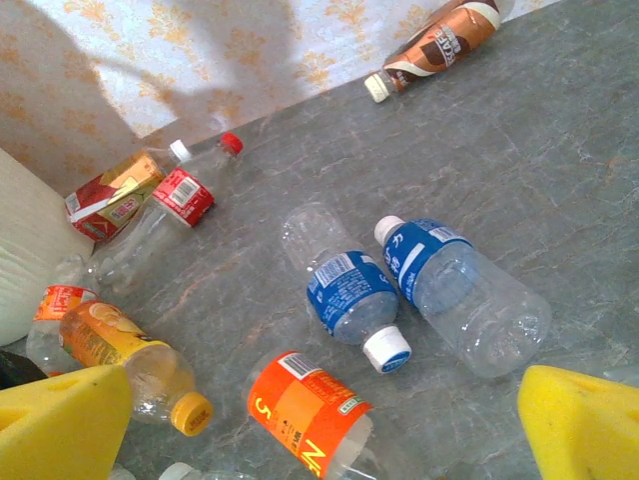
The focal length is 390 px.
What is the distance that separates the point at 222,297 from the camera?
42.1 cm

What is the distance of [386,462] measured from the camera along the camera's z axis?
0.263 metres

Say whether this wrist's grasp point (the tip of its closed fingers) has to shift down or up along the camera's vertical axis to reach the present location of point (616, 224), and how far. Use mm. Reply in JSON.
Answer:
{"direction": "up", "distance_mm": 45}

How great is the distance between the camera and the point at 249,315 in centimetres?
39.4

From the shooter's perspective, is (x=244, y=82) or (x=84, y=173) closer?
(x=244, y=82)

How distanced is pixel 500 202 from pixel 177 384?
0.330 meters

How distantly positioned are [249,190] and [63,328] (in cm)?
25.3

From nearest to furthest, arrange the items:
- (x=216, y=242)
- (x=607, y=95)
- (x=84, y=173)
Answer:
(x=607, y=95), (x=216, y=242), (x=84, y=173)

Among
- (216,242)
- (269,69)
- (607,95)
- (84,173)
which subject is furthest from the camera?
(84,173)

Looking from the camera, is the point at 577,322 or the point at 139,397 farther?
the point at 139,397

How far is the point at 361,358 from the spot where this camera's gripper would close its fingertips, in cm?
24.5

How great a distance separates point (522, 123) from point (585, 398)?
0.386 m

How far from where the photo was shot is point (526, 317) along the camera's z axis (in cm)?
23.9

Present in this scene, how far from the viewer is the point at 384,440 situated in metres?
0.279

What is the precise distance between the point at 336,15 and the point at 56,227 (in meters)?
0.452

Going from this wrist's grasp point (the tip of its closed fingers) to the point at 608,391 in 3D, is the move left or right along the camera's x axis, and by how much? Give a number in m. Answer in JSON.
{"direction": "right", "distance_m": 0.056}

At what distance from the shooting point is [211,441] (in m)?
0.337

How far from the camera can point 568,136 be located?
367 mm

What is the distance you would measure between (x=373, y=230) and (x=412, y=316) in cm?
10.0

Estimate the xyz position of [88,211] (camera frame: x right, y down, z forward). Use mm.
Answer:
(-311, -33, 513)

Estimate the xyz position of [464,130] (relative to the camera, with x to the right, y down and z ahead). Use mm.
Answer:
(153, -115, 420)

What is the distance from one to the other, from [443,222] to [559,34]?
28.1 cm

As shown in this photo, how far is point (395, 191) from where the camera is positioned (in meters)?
0.409

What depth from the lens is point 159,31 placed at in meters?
0.485

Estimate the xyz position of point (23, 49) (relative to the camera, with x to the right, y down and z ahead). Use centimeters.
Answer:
(-38.4, -23.9, 49.6)

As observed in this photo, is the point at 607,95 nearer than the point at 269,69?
Yes

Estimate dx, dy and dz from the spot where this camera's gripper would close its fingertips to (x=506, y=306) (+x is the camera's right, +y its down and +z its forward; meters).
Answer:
(0.108, 0.006, 0.137)
